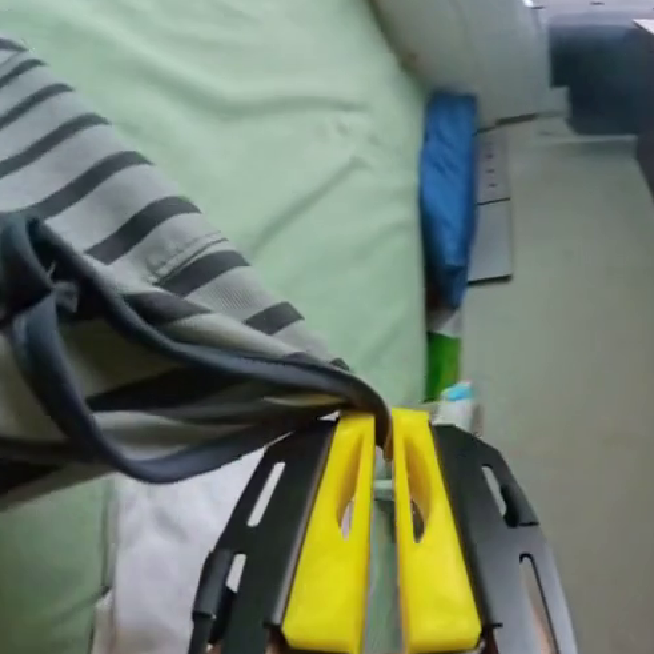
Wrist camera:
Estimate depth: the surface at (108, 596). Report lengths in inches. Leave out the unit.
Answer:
8.2
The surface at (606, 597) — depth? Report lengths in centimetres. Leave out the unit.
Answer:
46.8
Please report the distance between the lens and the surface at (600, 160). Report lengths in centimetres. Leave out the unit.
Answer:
95.6
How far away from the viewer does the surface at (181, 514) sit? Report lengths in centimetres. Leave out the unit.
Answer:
27.1
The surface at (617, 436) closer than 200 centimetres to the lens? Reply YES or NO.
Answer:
YES
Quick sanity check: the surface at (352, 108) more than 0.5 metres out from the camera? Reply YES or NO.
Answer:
YES
